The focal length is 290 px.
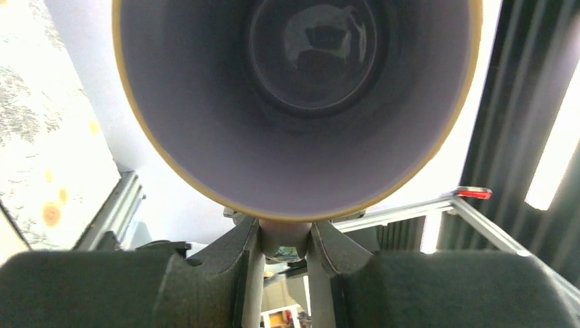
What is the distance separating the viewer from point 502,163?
2024mm

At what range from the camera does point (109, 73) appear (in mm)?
616

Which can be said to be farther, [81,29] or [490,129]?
[490,129]

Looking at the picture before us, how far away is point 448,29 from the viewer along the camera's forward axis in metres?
0.08

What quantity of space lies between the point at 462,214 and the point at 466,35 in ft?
3.33

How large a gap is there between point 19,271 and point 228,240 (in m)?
0.06

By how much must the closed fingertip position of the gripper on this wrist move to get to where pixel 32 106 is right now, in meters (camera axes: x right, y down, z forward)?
(-0.364, -0.105, 0.262)

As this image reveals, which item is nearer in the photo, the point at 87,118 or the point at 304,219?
the point at 304,219

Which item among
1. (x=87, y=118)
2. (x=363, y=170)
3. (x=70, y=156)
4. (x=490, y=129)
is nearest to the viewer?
(x=363, y=170)

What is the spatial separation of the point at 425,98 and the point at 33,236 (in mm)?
477

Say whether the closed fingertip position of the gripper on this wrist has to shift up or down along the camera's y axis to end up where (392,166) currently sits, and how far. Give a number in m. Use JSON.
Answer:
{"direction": "up", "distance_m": 0.019}

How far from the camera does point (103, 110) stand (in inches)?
25.44

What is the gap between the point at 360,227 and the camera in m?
0.94

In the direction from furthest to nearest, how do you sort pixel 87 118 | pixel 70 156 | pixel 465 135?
pixel 465 135, pixel 87 118, pixel 70 156

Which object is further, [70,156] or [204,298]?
[70,156]

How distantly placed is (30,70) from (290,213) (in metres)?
0.53

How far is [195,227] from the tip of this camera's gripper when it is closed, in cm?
76.8

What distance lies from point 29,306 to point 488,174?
101.11 inches

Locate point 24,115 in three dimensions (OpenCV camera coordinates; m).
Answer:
(-0.362, -0.070, 0.395)

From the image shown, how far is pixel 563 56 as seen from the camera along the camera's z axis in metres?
1.58

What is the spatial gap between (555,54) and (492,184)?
91.1 cm

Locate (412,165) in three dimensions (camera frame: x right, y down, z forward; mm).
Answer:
(33, 0, 81)

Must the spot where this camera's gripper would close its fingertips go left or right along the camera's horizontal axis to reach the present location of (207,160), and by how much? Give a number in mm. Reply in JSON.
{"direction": "left", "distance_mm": 25}

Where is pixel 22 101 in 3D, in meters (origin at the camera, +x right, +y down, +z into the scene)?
(-0.366, -0.089, 0.396)

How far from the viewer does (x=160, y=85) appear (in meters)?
0.09

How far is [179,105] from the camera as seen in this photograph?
9.7 centimetres

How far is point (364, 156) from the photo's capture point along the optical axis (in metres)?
0.10
